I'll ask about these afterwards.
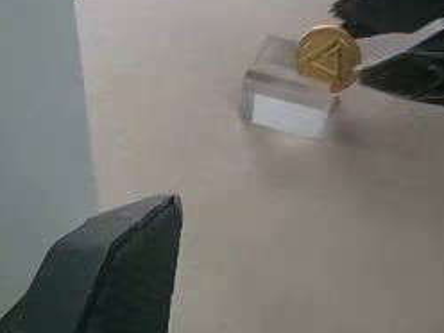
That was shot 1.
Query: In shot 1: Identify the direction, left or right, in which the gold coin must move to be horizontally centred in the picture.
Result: left
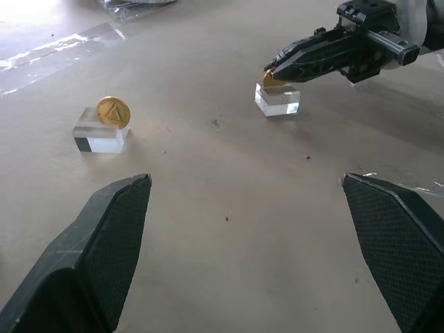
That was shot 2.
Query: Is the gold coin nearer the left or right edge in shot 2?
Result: left
